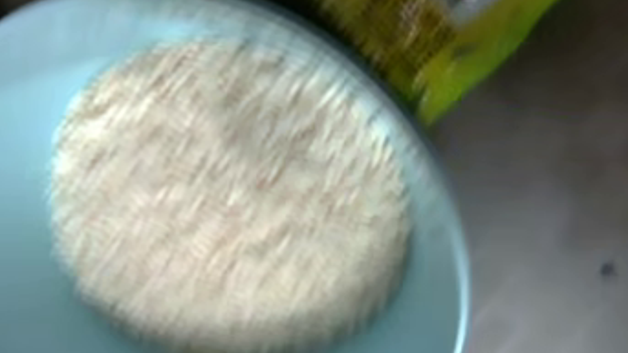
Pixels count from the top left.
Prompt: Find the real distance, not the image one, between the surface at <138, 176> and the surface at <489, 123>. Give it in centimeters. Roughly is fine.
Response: About 9 centimeters, straight-line.

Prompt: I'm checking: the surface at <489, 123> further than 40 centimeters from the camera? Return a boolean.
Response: false

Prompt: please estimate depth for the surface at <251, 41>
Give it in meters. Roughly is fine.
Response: Close to 0.13 meters.

